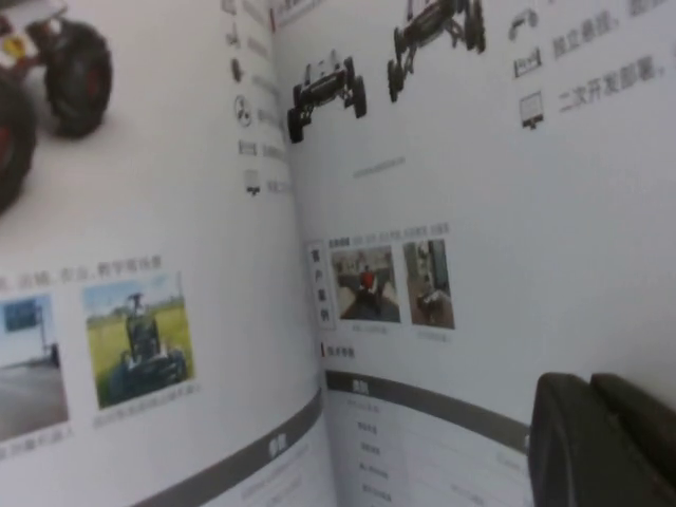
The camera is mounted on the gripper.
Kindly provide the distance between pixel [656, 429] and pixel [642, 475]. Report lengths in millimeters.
14 millimetres.
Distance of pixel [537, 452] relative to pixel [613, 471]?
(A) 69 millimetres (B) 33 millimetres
B
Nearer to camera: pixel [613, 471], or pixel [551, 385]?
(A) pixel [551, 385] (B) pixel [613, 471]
B
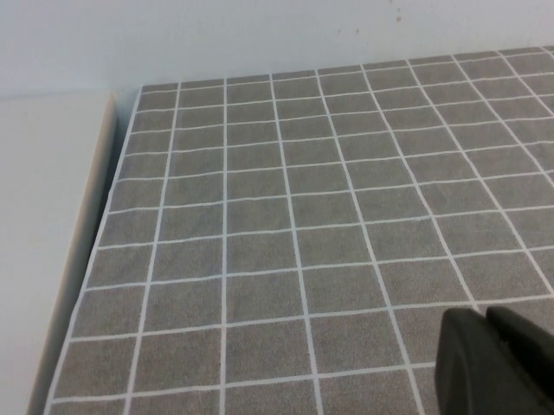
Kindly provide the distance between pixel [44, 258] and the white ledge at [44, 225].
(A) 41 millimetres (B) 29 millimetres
A
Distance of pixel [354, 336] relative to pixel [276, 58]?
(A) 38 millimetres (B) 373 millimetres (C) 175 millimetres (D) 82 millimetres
B
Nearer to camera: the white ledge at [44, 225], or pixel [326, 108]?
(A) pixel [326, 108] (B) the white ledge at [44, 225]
B
